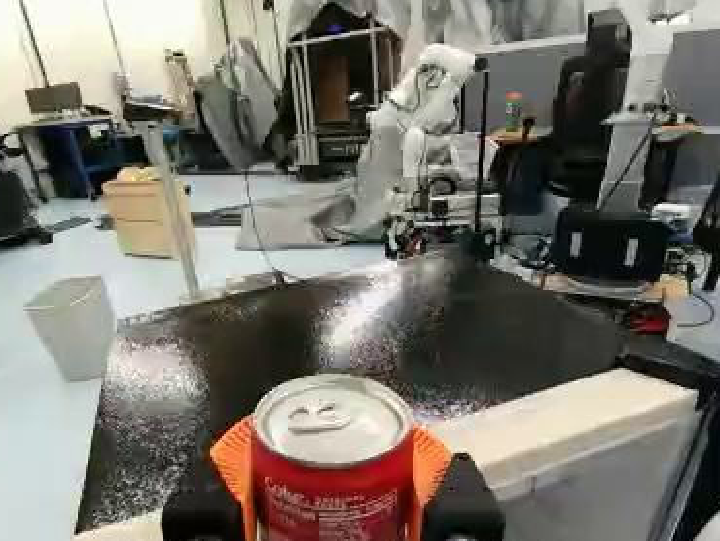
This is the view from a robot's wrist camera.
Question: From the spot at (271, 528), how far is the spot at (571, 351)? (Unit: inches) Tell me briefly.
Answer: Just about 13.5 inches.

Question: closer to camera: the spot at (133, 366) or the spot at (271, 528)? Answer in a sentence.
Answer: The spot at (271, 528) is closest.

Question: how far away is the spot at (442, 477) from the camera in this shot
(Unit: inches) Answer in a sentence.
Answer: That's 5.8 inches.

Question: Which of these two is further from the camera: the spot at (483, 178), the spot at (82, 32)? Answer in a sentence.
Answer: That would be the spot at (82, 32).

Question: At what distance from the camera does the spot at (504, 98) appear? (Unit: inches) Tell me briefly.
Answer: Looks like 132.6 inches.

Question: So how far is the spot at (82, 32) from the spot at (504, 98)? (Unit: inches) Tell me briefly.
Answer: 231.7 inches or so.

